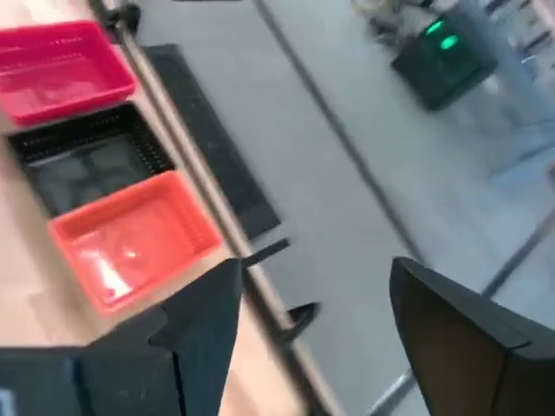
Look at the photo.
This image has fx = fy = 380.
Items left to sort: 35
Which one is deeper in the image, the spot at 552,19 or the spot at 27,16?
the spot at 552,19
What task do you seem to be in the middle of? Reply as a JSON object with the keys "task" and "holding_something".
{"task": "moving above a work surface with plastic baskets, possibly to sort or place items", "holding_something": false}
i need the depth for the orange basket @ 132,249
18.3 inches
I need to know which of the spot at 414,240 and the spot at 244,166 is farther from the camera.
the spot at 414,240
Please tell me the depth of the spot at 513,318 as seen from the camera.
2.7 inches
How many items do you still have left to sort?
There are 35 items left to sort.
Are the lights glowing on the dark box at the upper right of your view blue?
No, the lights glowing on that dark box are green.
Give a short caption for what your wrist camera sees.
Open gripper above a table with plastic baskets
